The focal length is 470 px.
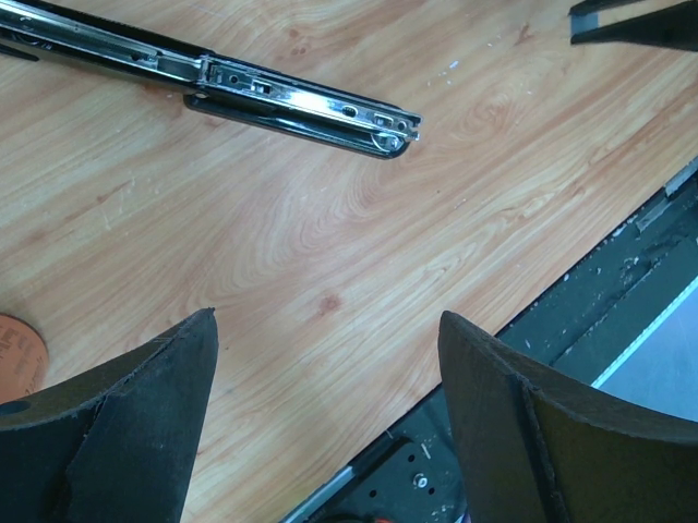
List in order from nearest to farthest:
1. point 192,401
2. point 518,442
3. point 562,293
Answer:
point 518,442, point 192,401, point 562,293

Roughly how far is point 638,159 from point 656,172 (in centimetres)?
3.1

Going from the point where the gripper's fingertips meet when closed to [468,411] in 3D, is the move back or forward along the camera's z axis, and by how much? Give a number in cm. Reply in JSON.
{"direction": "back", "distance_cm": 3.0}

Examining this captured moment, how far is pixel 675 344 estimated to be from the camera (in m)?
0.525

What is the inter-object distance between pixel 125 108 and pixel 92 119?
0.019 meters

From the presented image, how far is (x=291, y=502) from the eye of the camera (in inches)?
13.29

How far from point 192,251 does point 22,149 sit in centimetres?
10.2

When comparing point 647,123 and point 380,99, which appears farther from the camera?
point 647,123

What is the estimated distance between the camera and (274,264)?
12.13 inches

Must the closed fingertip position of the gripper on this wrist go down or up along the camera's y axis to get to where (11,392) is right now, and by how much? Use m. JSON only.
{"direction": "down", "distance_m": 0.033}

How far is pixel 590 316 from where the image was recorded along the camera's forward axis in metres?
0.456

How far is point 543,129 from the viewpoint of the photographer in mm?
401

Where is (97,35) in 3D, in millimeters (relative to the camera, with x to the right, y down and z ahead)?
(-124, -111, 226)

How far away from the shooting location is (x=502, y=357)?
105 mm

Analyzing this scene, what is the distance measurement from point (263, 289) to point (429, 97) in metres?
0.183

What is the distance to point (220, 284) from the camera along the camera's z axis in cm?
29.4

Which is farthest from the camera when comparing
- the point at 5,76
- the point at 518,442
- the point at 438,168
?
the point at 438,168

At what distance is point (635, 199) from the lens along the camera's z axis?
46.8 cm

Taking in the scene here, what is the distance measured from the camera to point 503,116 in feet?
1.244

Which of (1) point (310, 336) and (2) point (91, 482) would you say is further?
(1) point (310, 336)

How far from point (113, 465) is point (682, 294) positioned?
0.595 metres

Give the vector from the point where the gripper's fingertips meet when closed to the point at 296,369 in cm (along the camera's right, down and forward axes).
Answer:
(-3.0, 5.6, 17.7)

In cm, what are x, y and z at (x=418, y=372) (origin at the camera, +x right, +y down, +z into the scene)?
(5.4, 8.8, 37.5)

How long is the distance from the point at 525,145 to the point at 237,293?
26.3 cm

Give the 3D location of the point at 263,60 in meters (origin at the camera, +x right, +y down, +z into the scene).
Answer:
(-0.053, -0.123, 0.287)

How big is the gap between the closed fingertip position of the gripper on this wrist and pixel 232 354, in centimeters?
17.4
